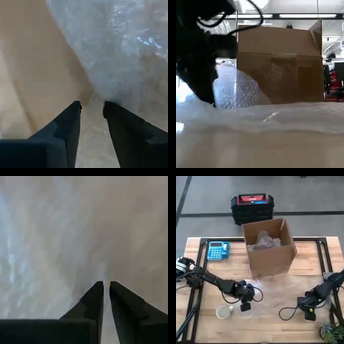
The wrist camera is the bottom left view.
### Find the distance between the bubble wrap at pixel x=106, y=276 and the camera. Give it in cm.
12.5 cm

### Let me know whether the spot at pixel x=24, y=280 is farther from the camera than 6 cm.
yes

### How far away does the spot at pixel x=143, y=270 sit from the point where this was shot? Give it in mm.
126 mm

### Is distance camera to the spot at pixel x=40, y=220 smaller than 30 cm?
yes

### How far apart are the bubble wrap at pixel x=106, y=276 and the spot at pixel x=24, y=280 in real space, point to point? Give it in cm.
6.7 cm

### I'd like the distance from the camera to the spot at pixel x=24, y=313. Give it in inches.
4.9 in

